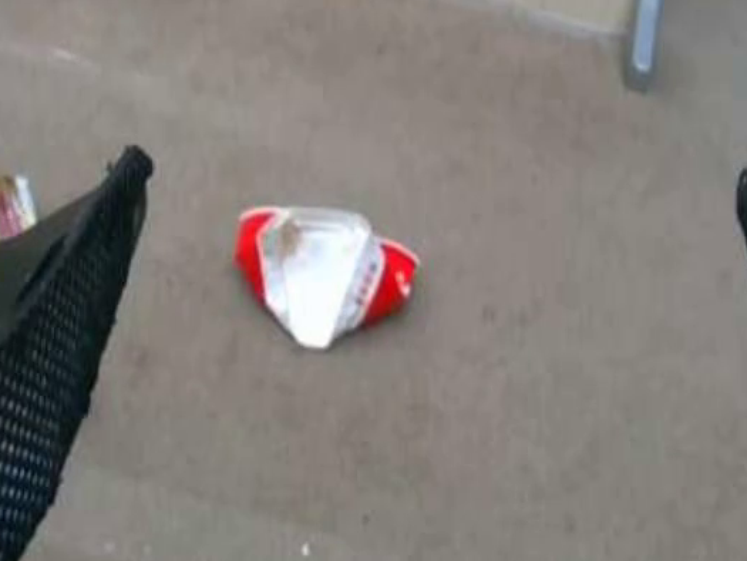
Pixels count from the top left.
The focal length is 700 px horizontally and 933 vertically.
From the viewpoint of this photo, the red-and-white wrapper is 22.9 in away.
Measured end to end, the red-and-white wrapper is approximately 5.8 in.
